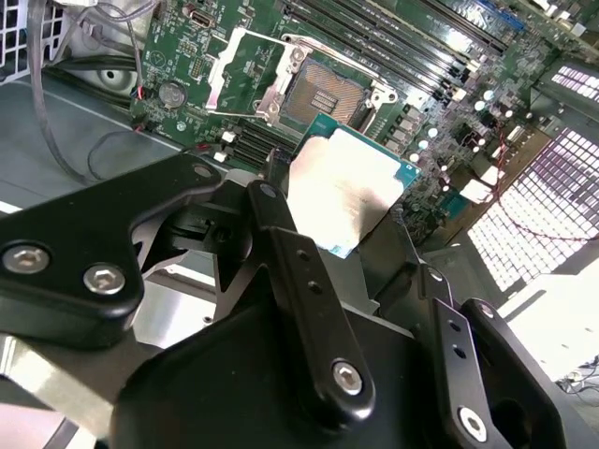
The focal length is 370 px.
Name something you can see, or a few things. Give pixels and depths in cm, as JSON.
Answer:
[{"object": "raised cpu cover", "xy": [278, 87], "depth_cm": 29.0}]

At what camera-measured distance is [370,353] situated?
0.082 m

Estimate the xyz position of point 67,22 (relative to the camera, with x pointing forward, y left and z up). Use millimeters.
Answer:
(283, 178, 154)

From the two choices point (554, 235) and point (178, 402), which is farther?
point (554, 235)

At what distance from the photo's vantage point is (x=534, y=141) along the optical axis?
0.965 feet

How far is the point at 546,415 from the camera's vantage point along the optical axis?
84 mm

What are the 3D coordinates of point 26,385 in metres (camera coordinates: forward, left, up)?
(0.061, 0.046, -0.027)

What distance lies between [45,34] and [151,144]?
4.03 inches

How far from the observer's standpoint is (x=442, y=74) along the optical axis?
0.934 feet

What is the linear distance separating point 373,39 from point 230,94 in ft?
0.390

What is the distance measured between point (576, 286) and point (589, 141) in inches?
4.14

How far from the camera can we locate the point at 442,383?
2.94 inches

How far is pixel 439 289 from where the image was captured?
0.372ft

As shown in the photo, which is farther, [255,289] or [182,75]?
[182,75]

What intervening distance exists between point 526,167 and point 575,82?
0.067 metres

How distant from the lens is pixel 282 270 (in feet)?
0.265

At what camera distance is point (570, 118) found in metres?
0.269

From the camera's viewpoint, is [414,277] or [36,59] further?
[36,59]
